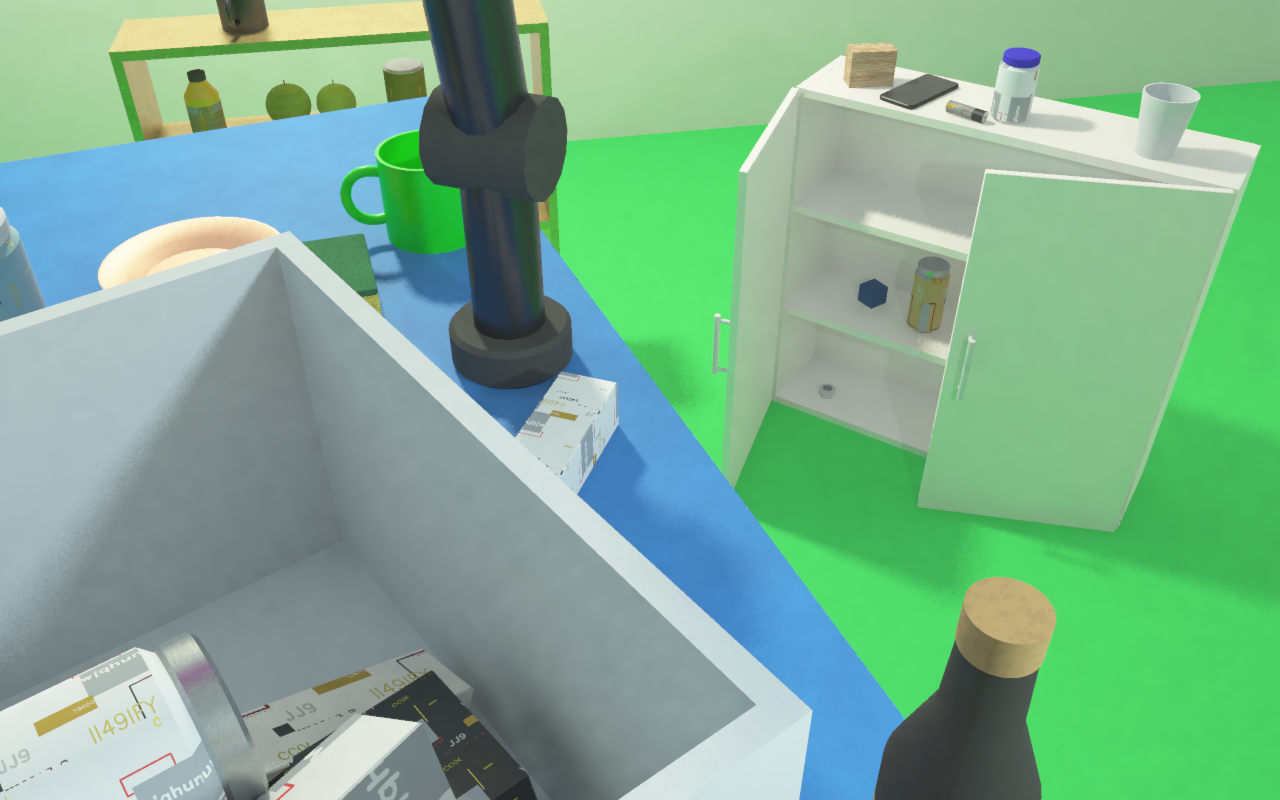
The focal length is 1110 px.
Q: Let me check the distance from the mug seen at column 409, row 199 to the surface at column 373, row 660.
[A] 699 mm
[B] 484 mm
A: [B] 484 mm
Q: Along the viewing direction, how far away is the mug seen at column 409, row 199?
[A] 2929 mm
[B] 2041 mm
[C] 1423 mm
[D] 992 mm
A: [D] 992 mm
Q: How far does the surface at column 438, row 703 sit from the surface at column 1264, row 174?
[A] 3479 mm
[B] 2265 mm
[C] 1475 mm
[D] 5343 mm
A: [A] 3479 mm
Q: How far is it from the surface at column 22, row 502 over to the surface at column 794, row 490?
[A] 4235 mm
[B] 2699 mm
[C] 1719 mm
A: [C] 1719 mm
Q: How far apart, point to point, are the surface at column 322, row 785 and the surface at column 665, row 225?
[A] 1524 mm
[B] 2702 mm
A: [B] 2702 mm
